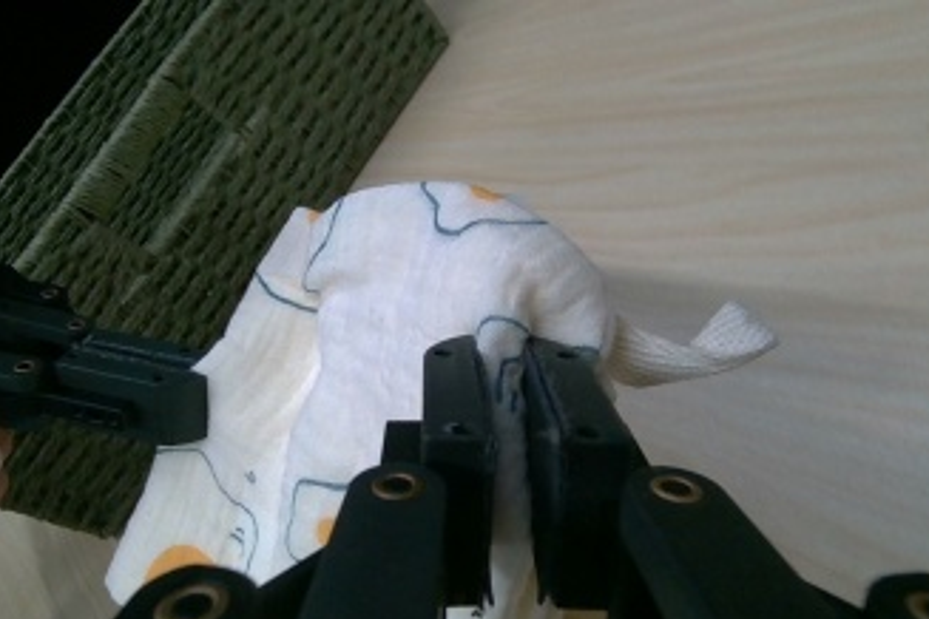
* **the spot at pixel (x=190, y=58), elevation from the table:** 11.6 cm
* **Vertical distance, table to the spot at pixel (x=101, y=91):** 11.0 cm
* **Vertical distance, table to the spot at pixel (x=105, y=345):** 11.6 cm
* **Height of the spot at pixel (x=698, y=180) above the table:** 0.0 cm
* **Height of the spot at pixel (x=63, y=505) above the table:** 4.2 cm
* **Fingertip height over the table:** 9.6 cm
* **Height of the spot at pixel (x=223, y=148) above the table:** 7.7 cm
